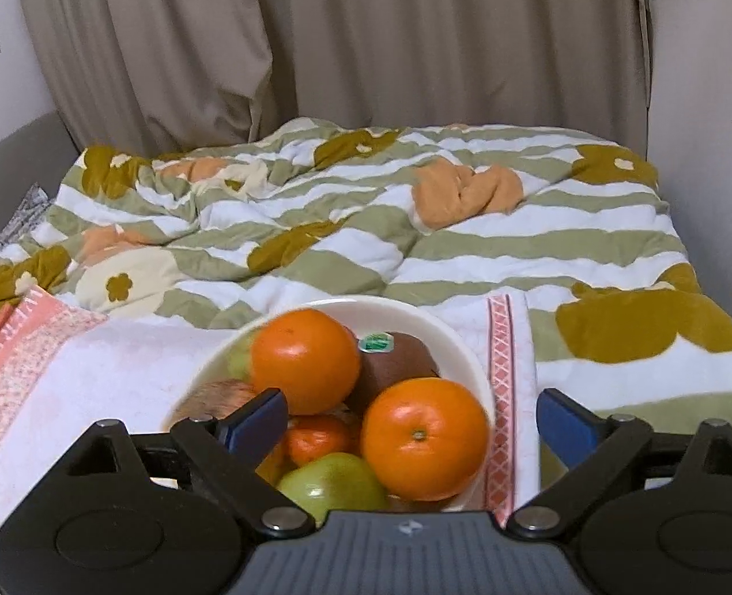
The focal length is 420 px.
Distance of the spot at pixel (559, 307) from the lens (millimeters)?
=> roughly 469 mm
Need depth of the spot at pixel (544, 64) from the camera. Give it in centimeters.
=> roughly 107.0 cm
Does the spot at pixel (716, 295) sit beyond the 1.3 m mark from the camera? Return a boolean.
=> false
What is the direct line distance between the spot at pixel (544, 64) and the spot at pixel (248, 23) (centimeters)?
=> roughly 89.1 cm
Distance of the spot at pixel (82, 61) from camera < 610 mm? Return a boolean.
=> false
